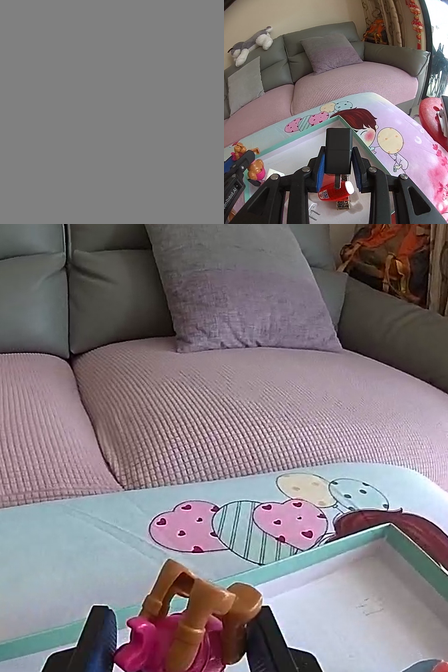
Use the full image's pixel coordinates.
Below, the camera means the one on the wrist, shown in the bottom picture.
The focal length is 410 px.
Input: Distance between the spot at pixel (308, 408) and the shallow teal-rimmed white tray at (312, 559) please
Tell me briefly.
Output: Just about 327 millimeters.
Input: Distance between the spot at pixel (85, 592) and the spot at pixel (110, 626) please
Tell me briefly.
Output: Just about 144 millimeters.
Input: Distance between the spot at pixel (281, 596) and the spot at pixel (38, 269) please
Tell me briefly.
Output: Just about 841 millimeters.
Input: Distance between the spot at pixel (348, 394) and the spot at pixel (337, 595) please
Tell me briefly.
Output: Just about 441 millimeters.
